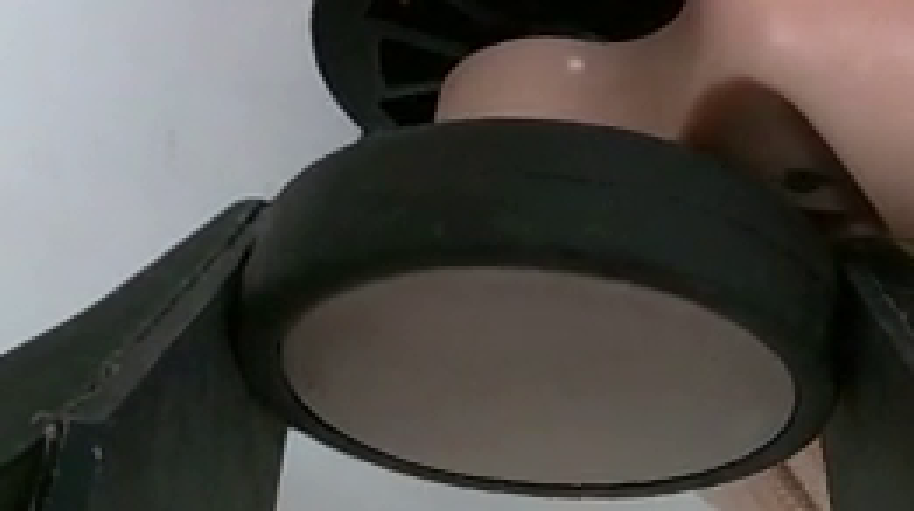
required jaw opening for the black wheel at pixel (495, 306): 0.051m
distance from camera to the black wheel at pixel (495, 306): 0.117m
